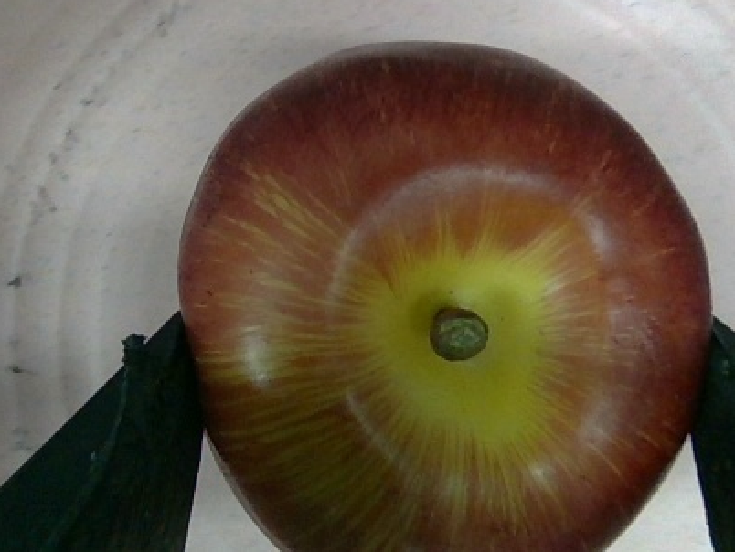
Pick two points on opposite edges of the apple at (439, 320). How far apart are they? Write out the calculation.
Actual span ≈ 6.5 cm
Opposite edges: (198, 371), (707, 265)
Span in the image = sqrt((707 - 198)^2 + (371 - 265)^2) = 520 px
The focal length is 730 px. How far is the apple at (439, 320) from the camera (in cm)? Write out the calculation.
Depth = focal length * actual span / span in the image = 730 * 6.5 / 520 = 9.1 cm
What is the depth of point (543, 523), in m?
0.09
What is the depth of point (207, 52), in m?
0.15
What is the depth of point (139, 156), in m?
0.15
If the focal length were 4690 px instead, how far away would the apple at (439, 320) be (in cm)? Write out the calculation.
Depth = focal length * actual span / span in the image = 4690 * 6.5 / 520 = 58.6 cm
